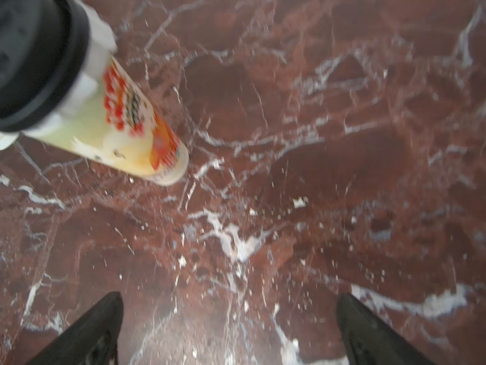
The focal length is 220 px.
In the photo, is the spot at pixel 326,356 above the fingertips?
no

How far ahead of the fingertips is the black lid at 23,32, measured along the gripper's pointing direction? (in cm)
7.4cm

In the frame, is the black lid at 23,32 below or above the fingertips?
above

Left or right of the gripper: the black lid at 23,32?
left

